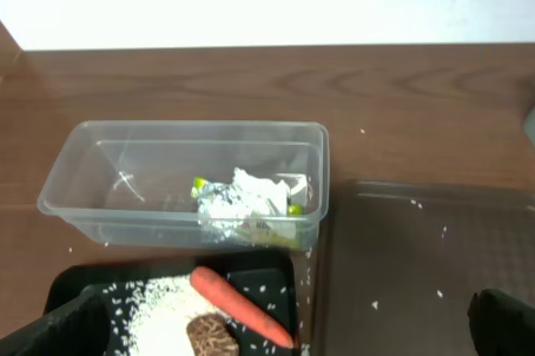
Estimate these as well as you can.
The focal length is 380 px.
Right or left: which way to slide the gripper toward the carrot at pixel (240, 308)?
=> left
Where's the black tray at pixel (146, 279) relative to the claw, left or right?
=> left
how much further forward from fingertips to the black tray at pixel (146, 279)
(in centimeters) Number only.
=> 28.3
